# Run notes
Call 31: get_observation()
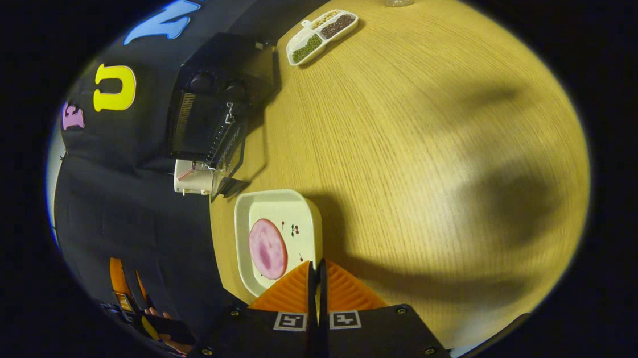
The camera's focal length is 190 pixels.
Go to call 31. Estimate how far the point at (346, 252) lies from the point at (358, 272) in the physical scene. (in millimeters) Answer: Straight line: 25 millimetres.
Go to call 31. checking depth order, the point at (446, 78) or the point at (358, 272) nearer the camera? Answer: I'd say the point at (446, 78).
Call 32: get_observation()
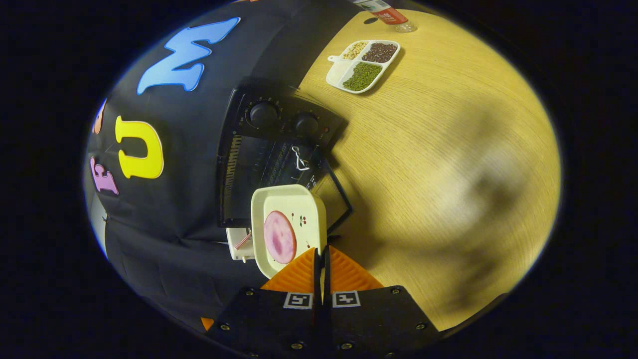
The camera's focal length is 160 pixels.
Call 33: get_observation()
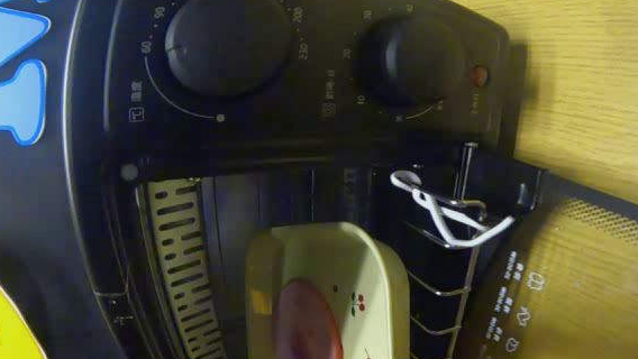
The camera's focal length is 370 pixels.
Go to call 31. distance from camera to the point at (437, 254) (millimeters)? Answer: About 101 millimetres.
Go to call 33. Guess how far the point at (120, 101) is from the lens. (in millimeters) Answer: Its depth is about 91 millimetres.
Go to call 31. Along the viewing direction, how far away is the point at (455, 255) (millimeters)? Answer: It's about 90 millimetres away.
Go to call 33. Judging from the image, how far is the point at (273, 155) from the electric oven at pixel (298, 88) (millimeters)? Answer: approx 25 millimetres
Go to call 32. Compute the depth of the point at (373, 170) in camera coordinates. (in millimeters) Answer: Around 196 millimetres.
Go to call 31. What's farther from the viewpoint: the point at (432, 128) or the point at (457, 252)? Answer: Looks like the point at (432, 128).
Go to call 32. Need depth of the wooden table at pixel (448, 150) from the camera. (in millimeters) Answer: Roughly 118 millimetres from the viewpoint.
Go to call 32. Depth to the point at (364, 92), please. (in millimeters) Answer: Estimated at 205 millimetres.
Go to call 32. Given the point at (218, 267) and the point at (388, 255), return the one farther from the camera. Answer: The point at (218, 267) sits farther back.
